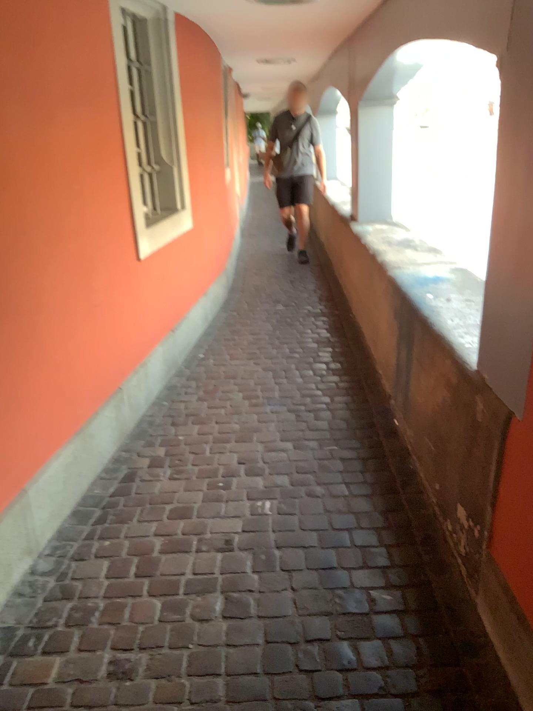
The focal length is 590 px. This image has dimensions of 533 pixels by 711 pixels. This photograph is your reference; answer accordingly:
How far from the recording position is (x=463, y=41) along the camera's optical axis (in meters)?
1.83

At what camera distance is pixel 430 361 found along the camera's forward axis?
2168 millimetres

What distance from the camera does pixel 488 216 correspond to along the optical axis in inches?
63.1

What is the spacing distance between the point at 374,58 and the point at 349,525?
2584 mm

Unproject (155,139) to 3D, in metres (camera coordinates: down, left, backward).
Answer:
(-1.23, 0.64, -3.39)

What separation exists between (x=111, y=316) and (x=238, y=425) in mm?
790

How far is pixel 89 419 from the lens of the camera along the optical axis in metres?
2.48

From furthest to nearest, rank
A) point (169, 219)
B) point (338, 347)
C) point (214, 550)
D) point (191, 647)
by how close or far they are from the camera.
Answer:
1. point (338, 347)
2. point (169, 219)
3. point (214, 550)
4. point (191, 647)

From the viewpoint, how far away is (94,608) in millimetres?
1815

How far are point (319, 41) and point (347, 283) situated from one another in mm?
1783

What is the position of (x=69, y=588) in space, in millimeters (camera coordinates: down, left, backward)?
(752, 633, -1896)

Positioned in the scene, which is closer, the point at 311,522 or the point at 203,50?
the point at 311,522

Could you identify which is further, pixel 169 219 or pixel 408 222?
pixel 408 222

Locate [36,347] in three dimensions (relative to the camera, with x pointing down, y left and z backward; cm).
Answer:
(-2, 80, -205)

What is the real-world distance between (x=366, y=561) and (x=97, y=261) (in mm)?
1609

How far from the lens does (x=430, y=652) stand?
1608mm

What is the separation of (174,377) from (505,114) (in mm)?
2412

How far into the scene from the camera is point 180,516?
222 cm

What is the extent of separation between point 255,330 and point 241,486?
1895 mm

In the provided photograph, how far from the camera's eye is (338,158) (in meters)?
4.77

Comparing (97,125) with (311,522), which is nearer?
(311,522)

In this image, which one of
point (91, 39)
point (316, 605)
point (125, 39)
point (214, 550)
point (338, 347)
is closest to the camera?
point (316, 605)

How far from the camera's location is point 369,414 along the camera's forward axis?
2.93 m
